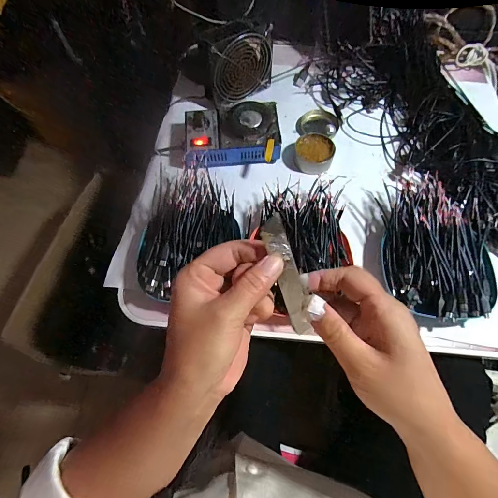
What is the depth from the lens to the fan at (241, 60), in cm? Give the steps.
Opposite edges: (240, 32), (240, 101)
True size parallel to the image plane ≈ 11.9 cm
Apparent size = 101 - 32 = 69 px
Focal length ≈ 330 px
Depth = focal length × true size / apparent size = 330 × 11.9 / 69 = 56.9 cm
